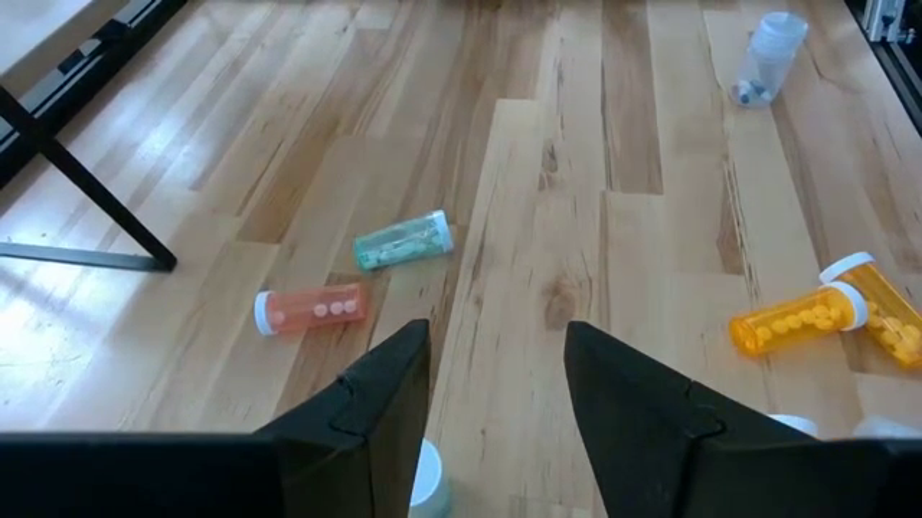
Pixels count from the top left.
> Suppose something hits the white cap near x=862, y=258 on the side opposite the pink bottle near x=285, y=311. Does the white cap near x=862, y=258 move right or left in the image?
Left
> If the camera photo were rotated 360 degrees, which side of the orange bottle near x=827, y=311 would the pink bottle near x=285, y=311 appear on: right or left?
Left
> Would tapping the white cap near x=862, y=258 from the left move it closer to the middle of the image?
No
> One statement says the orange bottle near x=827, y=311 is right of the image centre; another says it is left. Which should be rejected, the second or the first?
The second
